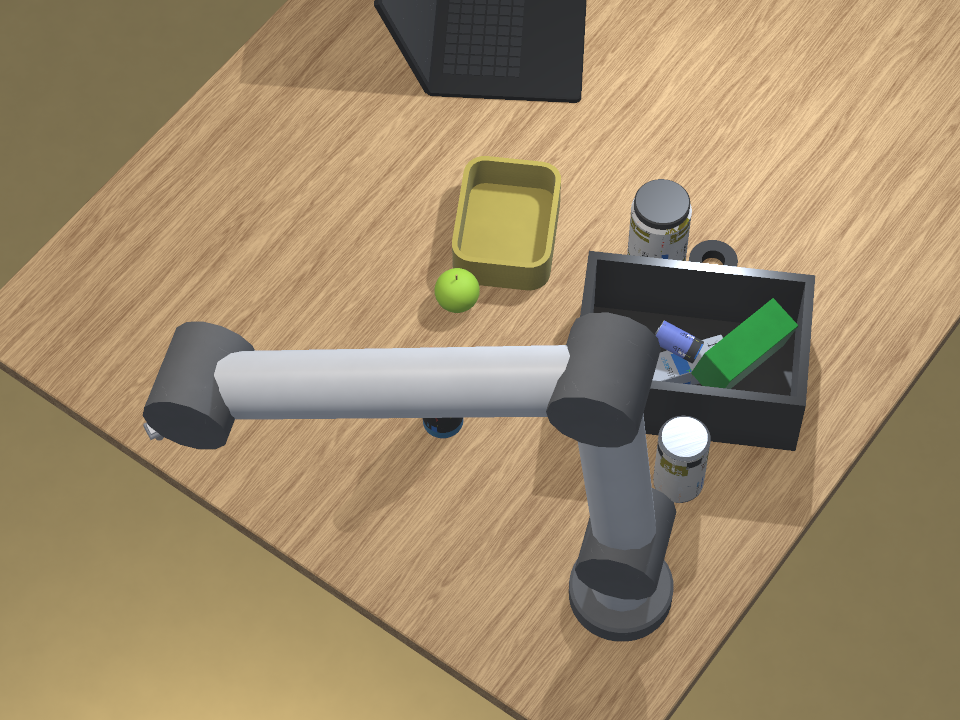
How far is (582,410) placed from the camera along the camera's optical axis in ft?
7.849

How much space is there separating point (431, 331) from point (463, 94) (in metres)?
0.399

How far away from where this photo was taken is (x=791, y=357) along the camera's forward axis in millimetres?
3053

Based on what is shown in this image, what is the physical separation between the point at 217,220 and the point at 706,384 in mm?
734

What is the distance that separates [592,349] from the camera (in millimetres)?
2401

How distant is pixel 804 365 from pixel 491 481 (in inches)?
17.06

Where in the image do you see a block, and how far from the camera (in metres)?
(745, 347), 2.933 metres

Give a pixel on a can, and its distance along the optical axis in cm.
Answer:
[681,458], 284.1 cm

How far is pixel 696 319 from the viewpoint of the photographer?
121.46 inches

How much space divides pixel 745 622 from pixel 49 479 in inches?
46.05

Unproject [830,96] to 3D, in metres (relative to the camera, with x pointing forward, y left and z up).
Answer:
(3.282, -0.508, 0.382)

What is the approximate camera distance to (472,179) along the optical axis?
10.439 ft

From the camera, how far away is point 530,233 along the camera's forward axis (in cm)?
316.0

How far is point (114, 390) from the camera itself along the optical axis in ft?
9.971

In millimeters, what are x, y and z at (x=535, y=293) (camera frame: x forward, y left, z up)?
(3113, -76, 91)

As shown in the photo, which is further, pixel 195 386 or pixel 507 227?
pixel 507 227

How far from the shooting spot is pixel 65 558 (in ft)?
12.090

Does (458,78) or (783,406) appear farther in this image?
(458,78)

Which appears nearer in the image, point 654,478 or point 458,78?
point 654,478
